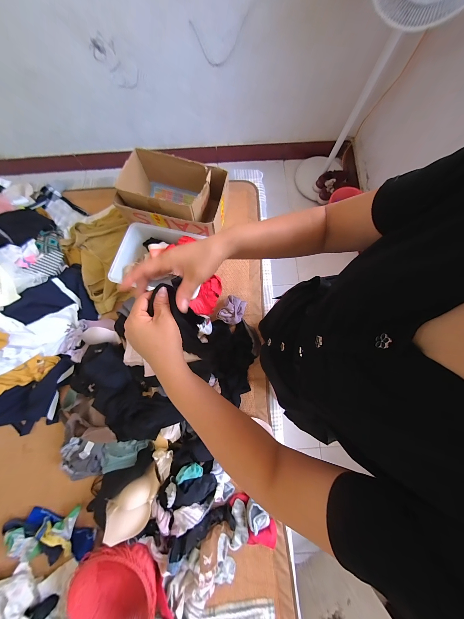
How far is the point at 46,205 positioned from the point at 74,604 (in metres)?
1.515

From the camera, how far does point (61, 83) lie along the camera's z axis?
3.611 ft

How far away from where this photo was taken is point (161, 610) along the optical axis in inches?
26.29

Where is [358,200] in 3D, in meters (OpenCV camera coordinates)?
(0.183, -0.157, 0.302)

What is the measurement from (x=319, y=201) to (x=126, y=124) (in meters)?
1.356

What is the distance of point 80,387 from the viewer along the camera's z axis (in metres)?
0.746

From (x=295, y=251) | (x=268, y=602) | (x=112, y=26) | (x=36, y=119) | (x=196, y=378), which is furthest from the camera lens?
(x=36, y=119)

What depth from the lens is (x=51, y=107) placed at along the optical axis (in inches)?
47.18

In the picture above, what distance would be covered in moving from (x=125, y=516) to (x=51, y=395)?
0.510 metres

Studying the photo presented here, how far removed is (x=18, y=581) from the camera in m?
0.689

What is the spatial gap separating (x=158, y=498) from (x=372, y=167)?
218.8 cm

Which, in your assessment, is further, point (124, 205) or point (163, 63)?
point (163, 63)

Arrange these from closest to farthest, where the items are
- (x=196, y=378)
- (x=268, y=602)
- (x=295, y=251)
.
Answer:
(x=196, y=378) → (x=295, y=251) → (x=268, y=602)

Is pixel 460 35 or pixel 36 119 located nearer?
pixel 460 35

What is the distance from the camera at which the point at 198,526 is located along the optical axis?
2.260 ft

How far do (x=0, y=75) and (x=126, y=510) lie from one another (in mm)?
2051

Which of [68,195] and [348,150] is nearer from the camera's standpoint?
[68,195]

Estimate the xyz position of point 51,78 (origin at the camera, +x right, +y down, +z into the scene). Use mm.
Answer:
(-938, -1200, 1086)

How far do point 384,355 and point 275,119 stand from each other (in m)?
1.681

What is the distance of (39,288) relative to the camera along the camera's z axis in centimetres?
80.0

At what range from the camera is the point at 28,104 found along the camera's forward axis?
3.848ft

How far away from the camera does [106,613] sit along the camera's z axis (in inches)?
26.75

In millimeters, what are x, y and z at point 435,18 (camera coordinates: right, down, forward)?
(687, -982, 704)
